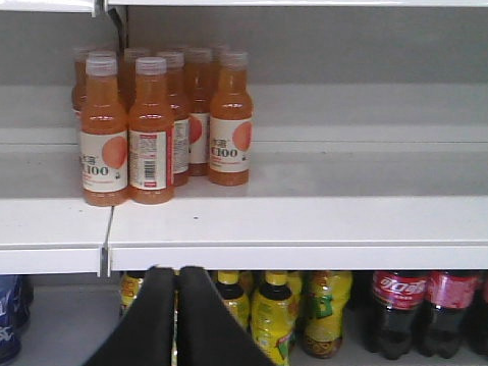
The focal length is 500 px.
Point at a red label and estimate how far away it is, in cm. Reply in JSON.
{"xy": [449, 291], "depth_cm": 78.5}
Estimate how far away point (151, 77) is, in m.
0.650
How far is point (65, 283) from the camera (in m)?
1.020
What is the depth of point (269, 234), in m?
0.621
